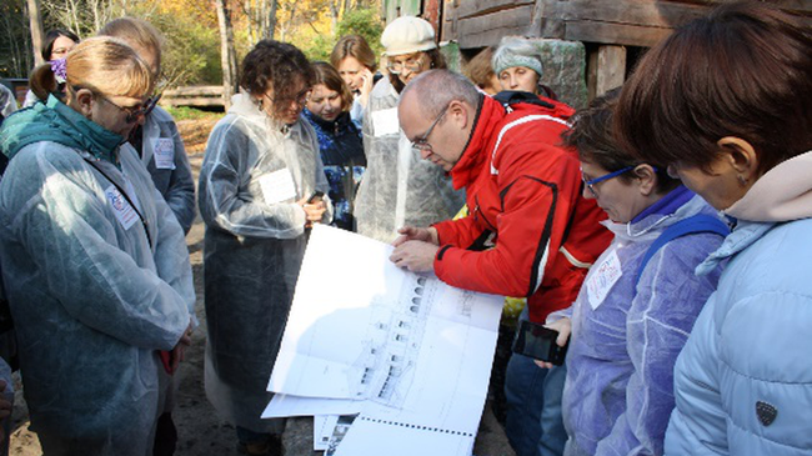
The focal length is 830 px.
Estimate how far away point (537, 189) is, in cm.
161.8
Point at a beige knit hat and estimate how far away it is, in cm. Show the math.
Position in the image: (407, 36)
Endpoints: (381, 39), (434, 33)
Apparent span = sqrt((434 - 381)**2 + (39 - 33)**2) = 53 px
Real span ~ 18.7 cm
Distance from the camera = focal length * real span / apparent span = 830 * 18.7 / 53 = 292.8 cm
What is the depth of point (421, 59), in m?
2.962
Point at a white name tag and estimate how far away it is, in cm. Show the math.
Position in the image: (604, 280)
Endpoints: (590, 305), (616, 252)
Apparent span = sqrt((616 - 590)**2 + (305 - 252)**2) = 59 px
Real span ~ 10.4 cm
Distance from the camera = focal length * real span / apparent span = 830 * 10.4 / 59 = 146.3 cm
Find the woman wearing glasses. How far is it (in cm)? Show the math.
Position in the image: (392, 151)
Endpoints: (390, 241), (405, 16)
Apparent span = sqrt((405 - 390)**2 + (241 - 16)**2) = 225 px
Real span ~ 77.4 cm
Distance from the camera = focal length * real span / apparent span = 830 * 77.4 / 225 = 285.5 cm
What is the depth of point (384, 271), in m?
1.765
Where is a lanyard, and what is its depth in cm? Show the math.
Position in the image: (128, 199)
Endpoints: (86, 159), (151, 247)
Apparent span = sqrt((151 - 86)**2 + (247 - 159)**2) = 109 px
Real span ~ 25.6 cm
Distance from the camera = focal length * real span / apparent span = 830 * 25.6 / 109 = 194.9 cm
